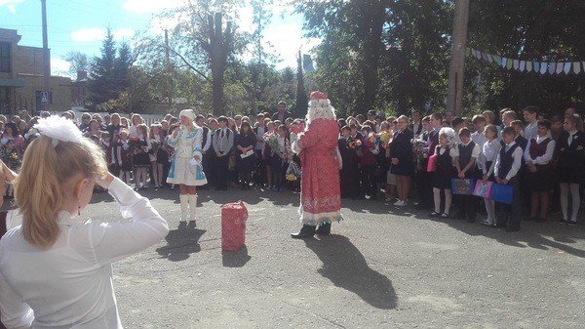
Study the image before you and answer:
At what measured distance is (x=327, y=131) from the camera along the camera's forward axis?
25.0 feet

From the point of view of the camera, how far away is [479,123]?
400 inches

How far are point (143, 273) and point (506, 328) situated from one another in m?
4.06

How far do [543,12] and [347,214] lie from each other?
10.4m

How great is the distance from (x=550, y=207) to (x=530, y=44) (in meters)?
8.01

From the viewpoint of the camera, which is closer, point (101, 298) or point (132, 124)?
point (101, 298)

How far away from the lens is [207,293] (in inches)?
212

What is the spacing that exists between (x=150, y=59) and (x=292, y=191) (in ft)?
79.6

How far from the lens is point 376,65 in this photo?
74.1ft

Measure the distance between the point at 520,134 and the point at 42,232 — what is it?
9317mm

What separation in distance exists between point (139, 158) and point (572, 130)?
33.5 feet

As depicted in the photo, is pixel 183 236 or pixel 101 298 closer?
pixel 101 298

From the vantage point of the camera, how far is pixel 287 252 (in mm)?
6988

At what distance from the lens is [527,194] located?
9914 mm

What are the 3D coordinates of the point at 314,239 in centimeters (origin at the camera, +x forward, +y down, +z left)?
(772, 115, -34)

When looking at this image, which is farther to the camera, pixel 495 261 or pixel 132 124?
pixel 132 124

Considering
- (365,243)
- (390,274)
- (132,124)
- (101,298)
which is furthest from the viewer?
(132,124)

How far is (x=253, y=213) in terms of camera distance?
9.99m

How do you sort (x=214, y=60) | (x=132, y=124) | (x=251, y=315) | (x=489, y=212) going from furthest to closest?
(x=214, y=60) → (x=132, y=124) → (x=489, y=212) → (x=251, y=315)

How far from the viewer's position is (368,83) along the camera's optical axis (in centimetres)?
2253

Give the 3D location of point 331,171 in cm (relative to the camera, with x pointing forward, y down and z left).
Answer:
(780, 11, -60)

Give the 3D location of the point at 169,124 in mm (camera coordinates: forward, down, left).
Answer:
(14203, -1128, 3482)

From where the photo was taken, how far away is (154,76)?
113 feet
